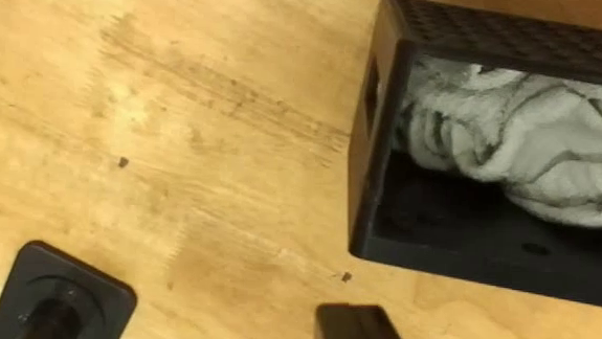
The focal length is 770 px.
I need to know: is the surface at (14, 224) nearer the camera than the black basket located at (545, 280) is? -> No
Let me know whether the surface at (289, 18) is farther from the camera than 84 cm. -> No
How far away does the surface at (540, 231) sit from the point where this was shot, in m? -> Estimated at 0.305 m.
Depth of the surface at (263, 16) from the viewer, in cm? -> I'd say 38.9 cm.
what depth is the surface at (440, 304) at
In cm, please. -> 43.6 cm.
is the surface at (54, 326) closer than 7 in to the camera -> No
